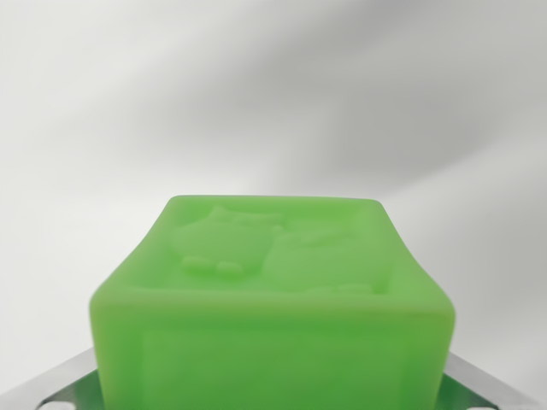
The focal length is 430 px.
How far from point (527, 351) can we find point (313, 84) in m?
0.197

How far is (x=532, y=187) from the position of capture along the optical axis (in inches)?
8.80

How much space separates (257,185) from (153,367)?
0.158 metres

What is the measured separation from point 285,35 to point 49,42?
0.111 meters

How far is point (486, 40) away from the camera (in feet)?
0.665

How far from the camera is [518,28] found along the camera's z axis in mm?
201

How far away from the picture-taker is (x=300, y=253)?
8.2 cm

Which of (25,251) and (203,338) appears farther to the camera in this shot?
(25,251)

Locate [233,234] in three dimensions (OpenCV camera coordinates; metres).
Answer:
(-0.009, 0.006, 0.086)

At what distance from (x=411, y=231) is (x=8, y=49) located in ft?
0.721

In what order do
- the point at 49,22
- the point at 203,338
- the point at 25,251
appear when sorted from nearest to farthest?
1. the point at 203,338
2. the point at 49,22
3. the point at 25,251

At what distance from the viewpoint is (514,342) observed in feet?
0.824

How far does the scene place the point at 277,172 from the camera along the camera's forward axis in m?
0.223

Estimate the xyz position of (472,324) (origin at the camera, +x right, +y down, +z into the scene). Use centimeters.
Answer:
(11.0, 6.7, 24.8)

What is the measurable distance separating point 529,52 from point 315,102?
4.01 inches

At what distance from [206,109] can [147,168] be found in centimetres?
4.4

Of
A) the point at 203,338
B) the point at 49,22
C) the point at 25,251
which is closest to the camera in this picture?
the point at 203,338

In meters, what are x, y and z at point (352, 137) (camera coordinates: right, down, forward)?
(0.037, -0.034, 0.217)

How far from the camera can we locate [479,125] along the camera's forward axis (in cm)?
21.5

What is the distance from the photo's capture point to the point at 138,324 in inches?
2.71

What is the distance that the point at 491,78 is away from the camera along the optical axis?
20.8 cm

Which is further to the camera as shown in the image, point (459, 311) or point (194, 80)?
point (459, 311)

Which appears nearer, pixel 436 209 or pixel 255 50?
pixel 255 50
